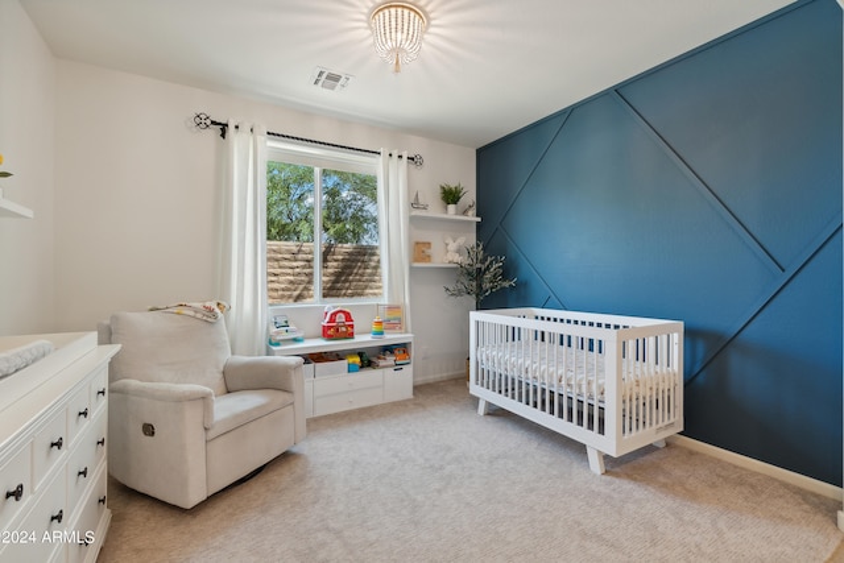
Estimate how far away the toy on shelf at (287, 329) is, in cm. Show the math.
Endpoints: (269, 334), (303, 334)
Physical span ~ 28.2 cm
Apparent span = 303 - 269 = 34 px
Focal length ~ 380 px
Depth = focal length * physical span / apparent span = 380 * 28.2 / 34 = 315.2 cm
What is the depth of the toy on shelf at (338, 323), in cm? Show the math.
Endpoints: (337, 306), (337, 340)
Physical span ~ 28.9 cm
Apparent span = 340 - 306 = 34 px
Depth = focal length * physical span / apparent span = 380 * 28.9 / 34 = 323.0 cm
